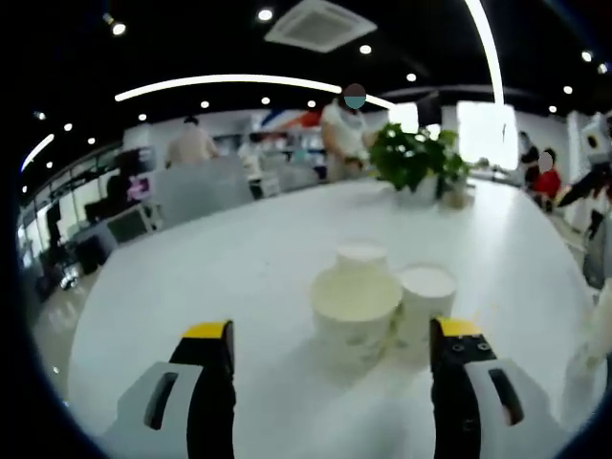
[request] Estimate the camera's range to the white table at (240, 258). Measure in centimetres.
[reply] 39.3
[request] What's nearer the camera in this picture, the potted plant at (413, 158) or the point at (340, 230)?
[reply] point at (340, 230)
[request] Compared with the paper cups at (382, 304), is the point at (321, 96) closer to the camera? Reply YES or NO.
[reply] NO
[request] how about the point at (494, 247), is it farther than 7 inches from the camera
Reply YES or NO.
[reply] YES
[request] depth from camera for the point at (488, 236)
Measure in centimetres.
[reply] 39.2
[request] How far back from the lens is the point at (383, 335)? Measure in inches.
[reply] 5.6
